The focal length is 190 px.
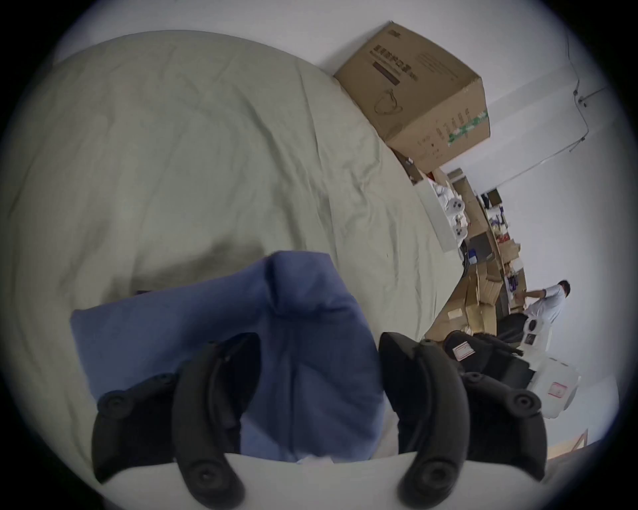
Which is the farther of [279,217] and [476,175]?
[476,175]

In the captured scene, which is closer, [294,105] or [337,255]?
[337,255]

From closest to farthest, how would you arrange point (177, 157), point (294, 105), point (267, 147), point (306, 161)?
point (177, 157) → point (267, 147) → point (306, 161) → point (294, 105)

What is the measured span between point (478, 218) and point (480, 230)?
10.4 cm

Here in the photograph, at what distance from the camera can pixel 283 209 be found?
21.7 cm

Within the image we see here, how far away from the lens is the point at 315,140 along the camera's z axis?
31.3 cm

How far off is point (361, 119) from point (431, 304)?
659 millimetres

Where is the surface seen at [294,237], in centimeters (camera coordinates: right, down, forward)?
(-2.8, -2.1, 21.4)

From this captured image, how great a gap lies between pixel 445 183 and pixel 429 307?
114.2cm

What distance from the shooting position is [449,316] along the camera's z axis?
42.35 inches

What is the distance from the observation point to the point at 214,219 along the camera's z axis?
0.163 meters

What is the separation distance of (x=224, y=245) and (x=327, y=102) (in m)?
0.545

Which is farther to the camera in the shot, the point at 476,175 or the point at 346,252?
the point at 476,175

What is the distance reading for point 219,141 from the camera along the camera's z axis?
188mm

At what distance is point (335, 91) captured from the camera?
55.6 centimetres

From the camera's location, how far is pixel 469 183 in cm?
126.2

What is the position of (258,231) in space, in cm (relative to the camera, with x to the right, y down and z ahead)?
(-6.3, -2.5, 18.8)

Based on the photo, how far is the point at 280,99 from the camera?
0.302 m

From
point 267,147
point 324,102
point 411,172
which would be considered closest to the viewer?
point 267,147

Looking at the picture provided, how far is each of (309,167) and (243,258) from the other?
18.4 cm

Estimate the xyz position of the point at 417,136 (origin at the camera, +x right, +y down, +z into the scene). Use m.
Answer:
(0.397, -0.486, 0.602)

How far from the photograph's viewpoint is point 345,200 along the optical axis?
0.301 meters

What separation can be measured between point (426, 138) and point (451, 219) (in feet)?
1.191
